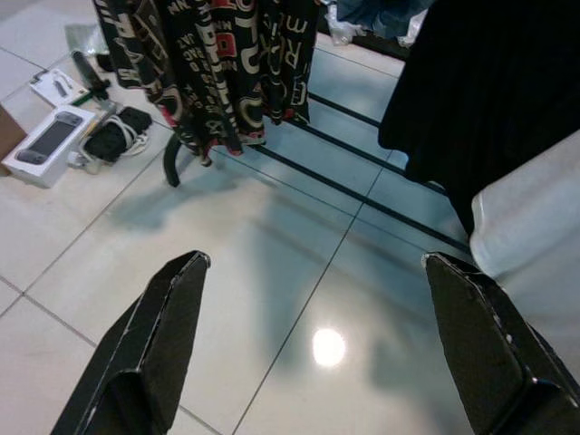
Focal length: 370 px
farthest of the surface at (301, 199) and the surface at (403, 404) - the surface at (301, 199)
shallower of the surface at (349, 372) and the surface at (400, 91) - the surface at (400, 91)
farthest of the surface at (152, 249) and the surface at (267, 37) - the surface at (152, 249)
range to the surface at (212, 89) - 670 mm
